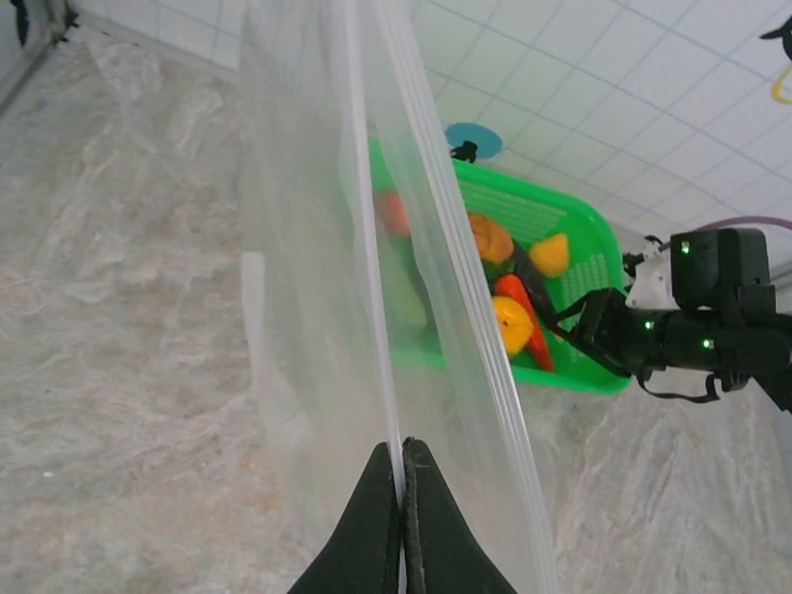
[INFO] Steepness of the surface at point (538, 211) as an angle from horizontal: 77 deg
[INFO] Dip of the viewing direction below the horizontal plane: 58 deg
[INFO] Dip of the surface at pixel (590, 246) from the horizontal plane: 76 deg
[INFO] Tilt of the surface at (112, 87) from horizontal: 0 deg
